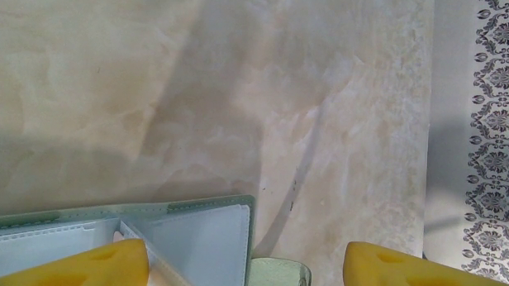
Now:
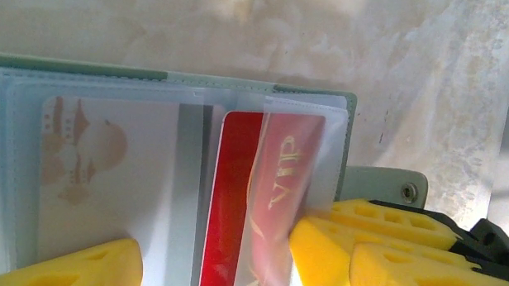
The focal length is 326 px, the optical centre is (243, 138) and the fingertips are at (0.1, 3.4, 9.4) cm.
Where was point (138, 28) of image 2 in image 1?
[25, 150]
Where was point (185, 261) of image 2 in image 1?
out of view
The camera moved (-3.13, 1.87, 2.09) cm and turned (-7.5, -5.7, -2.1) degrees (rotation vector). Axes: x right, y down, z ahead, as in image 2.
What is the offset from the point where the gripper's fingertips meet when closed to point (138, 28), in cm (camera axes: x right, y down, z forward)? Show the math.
In image 1: (25, 150)
Lens distortion: small
With the camera's turn undone = (25, 150) rotated by (7.5, 5.7, 2.1) degrees = (69, 101)
Shift in y = 101 - 28 = 73 px
Pixels from centre = 101 - 138 = -37 px
Depth = (focal length × move down - pixels from centre × move ahead) / shift = (326 × 1.87 - (-37) × 2.09) / 73 = (609.62 - (-77.33)) / 73 = 686.95 / 73 = 9.4 cm
Right of the camera = (x - centre x) × depth / focal length = (138 - 243) × 9.4 / 326 = -3.0 cm
Down from the camera = (y - centre y) × depth / focal length = (28 - 138) × 9.4 / 326 = -3.2 cm
Offset = (right, down, depth) - fingertips = (-3.0, -3.2, 9.4) - (0.1, 3.4, 9.4) = (-3.1, -6.6, 0.0) cm
Is that point where the fingertips would close? no
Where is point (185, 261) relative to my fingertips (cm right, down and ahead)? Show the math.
In image 1: out of view, so can't triangulate
Estimated depth ≈ 10.5 cm
Right of the camera = (x - centre x) × depth / focal length = (185 - 243) × 10.5 / 326 = -1.9 cm
Down from the camera = (y - centre y) × depth / focal length = (261 - 138) × 10.5 / 326 = 4.0 cm
Offset = (right, down, depth) - fingertips = (-1.9, 4.0, 10.5) - (0.1, 3.4, 9.4) = (-2.0, 0.6, 1.1) cm
Is that point where the fingertips would close? maybe
